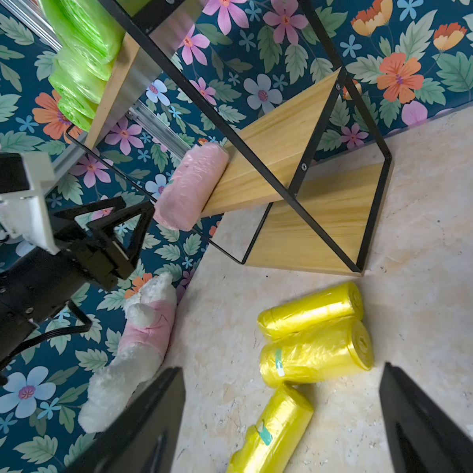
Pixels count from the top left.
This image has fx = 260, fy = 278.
To crop this photo so the yellow roll located at x=274, y=437 stays in but the pink trash-bag roll located at x=179, y=205 is cut off, which side should I trim from, left or right? left
Suppose a coordinate system puts the pink trash-bag roll located at x=179, y=205 at a lower x than the yellow roll located at x=274, y=437. Toward which image side, left or right, does x increase? right
